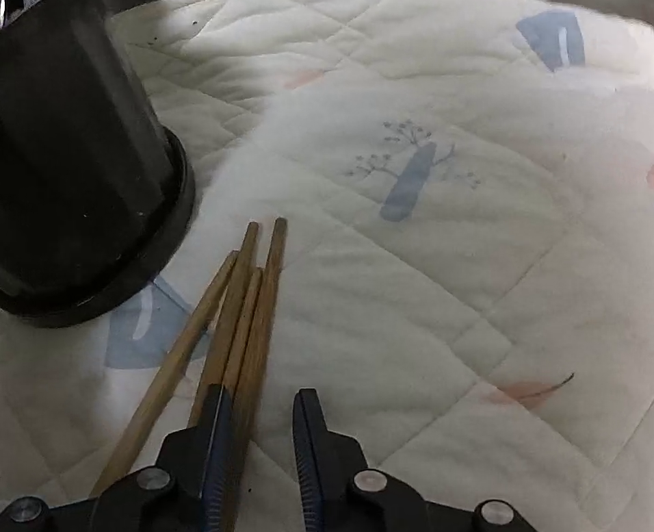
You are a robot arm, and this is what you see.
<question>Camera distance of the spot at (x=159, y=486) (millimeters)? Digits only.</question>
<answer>68</answer>
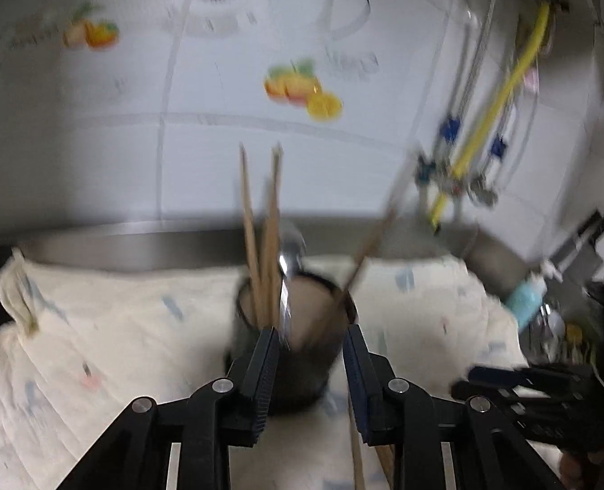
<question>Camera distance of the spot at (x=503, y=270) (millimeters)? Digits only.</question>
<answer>499</answer>
